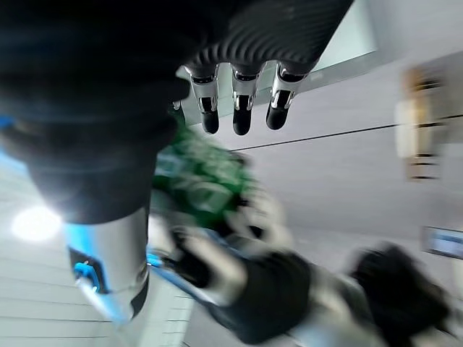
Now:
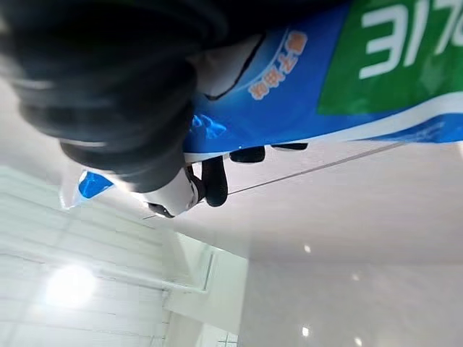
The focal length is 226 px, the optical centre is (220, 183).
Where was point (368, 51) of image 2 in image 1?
moved
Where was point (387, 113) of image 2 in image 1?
moved
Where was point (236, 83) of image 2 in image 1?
moved
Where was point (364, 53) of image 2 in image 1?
moved
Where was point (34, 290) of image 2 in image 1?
out of view
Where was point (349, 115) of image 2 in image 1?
moved
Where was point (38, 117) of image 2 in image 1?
on the gripper
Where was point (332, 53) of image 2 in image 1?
moved
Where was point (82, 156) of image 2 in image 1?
on the gripper
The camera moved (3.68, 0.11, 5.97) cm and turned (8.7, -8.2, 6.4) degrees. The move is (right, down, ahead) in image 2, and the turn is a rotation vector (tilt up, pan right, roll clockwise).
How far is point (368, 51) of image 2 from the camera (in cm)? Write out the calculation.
Same point in image 1: it moved, so can't triangulate
Depth by eye ≈ 8.2 cm
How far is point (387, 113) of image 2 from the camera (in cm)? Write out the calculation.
Same point in image 1: it moved, so can't triangulate
Depth by eye ≈ 8.3 cm
